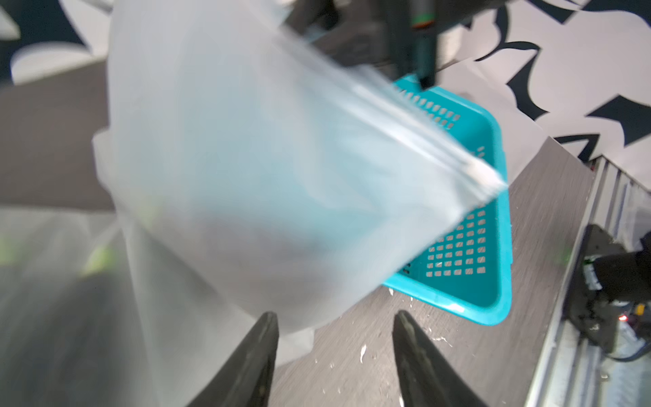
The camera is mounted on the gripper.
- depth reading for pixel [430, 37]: 10.8 centimetres.
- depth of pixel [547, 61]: 48.0 centimetres.
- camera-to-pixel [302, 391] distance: 22.9 centimetres.
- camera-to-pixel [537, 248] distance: 37.6 centimetres.
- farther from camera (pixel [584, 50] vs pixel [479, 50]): Pixel [479, 50].
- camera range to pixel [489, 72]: 56.0 centimetres.
